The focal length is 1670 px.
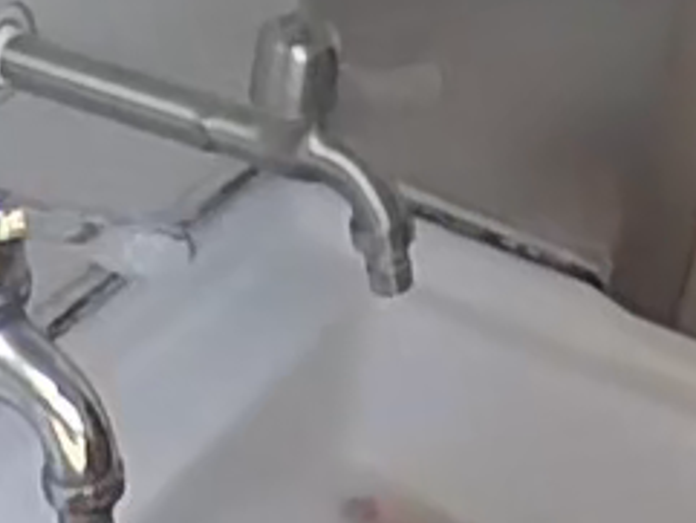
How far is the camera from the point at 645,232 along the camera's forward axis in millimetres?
1026

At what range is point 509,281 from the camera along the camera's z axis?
852mm

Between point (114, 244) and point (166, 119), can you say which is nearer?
point (166, 119)

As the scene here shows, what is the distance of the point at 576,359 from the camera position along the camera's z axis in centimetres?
83.8

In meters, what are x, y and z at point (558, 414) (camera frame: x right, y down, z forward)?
(0.104, 0.076, 0.840)

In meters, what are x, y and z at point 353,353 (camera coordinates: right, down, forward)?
(0.003, 0.046, 0.836)

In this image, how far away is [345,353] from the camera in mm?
835

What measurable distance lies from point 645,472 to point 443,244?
151 mm

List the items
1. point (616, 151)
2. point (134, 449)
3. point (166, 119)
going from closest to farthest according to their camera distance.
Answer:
point (166, 119), point (134, 449), point (616, 151)

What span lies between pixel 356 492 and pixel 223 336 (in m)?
0.111

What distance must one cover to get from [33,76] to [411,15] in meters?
0.536

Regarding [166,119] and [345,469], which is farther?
[345,469]

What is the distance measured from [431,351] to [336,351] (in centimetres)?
4.8

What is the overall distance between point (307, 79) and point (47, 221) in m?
0.320

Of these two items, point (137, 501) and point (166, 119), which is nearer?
point (166, 119)

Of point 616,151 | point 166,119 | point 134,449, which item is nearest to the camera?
point 166,119

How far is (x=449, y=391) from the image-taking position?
2.760 ft

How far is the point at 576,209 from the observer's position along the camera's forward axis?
1.019 meters

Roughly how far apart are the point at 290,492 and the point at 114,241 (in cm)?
15.6

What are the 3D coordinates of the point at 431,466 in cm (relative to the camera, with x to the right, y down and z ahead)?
(4.2, 10.3, 84.8)

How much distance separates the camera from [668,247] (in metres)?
1.029

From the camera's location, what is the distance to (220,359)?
82.7cm

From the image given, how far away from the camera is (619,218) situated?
102.5 cm
